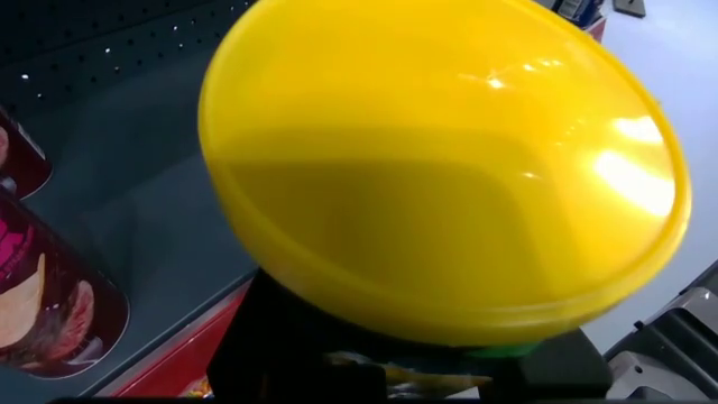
### Give me the range from the camera to the spot at pixel [33, 332]. Measure in m. Answer in a sentence.
The spot at pixel [33, 332] has a depth from the camera of 0.188 metres.

### Find the depth of the spot at pixel [637, 352]. Measure in m. Answer in a sentence.
The camera's distance to the spot at pixel [637, 352] comes out to 0.417 metres.

### As seen in the photo, which lies farther from the camera: the spot at pixel [152, 384] or the spot at pixel [165, 170]? Answer in a sentence.
Given the spot at pixel [152, 384] and the spot at pixel [165, 170], the farther one from the lens is the spot at pixel [165, 170].

### Give me the range from the camera to the spot at pixel [697, 281]. Measure in m. Answer in a sentence.
The photo places the spot at pixel [697, 281] at a depth of 0.463 metres.

### Can you tell how far the spot at pixel [690, 328] is from the camera, in m? Answer in a sentence.
The camera depth at the spot at pixel [690, 328] is 0.408 metres.

### what depth is the spot at pixel [176, 88] at
Measure in m. Answer in a sentence.
Measured from the camera, the spot at pixel [176, 88] is 0.414 metres away.

### how far between the spot at pixel [637, 352] and the spot at pixel [165, 170]
Measure in m. Answer in a sentence.
The real-world distance between the spot at pixel [637, 352] and the spot at pixel [165, 170] is approximately 0.541 metres.

